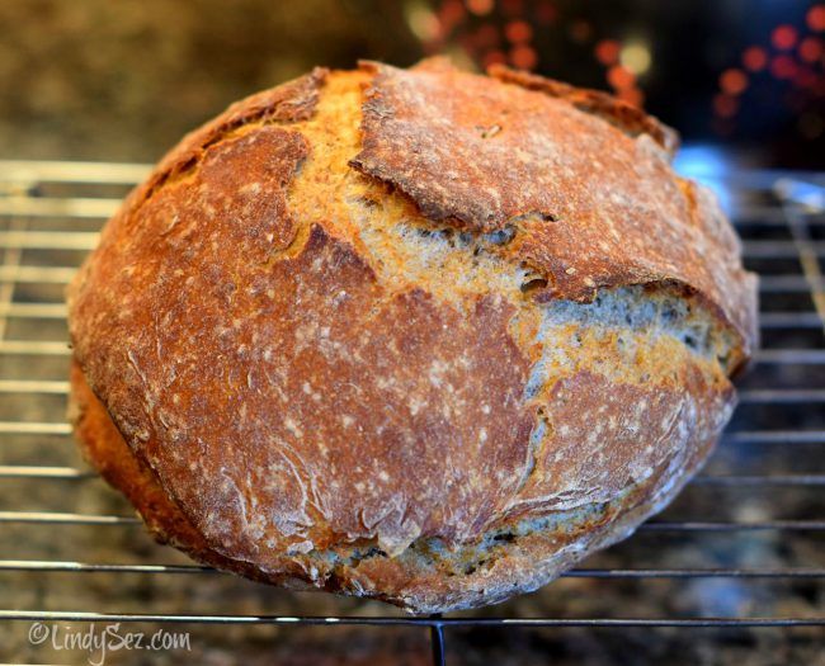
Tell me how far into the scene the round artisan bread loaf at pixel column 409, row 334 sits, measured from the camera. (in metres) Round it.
I'd say 0.41 metres.
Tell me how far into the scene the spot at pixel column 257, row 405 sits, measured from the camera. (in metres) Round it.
I'd say 0.42 metres.
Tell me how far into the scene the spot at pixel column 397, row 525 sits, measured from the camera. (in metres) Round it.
I'd say 0.41 metres.
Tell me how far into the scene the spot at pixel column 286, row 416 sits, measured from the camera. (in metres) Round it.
I'd say 0.41 metres.
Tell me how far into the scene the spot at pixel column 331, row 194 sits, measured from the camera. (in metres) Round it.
I'd say 0.43 metres.
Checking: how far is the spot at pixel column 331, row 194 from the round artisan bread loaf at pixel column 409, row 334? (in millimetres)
I get 57 millimetres.
